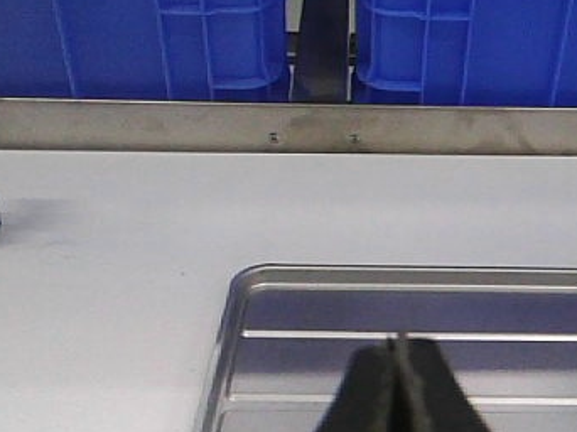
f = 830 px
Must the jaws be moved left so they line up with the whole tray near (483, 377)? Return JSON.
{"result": false}
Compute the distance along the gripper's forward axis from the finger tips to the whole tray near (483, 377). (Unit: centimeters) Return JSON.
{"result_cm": 22.8}
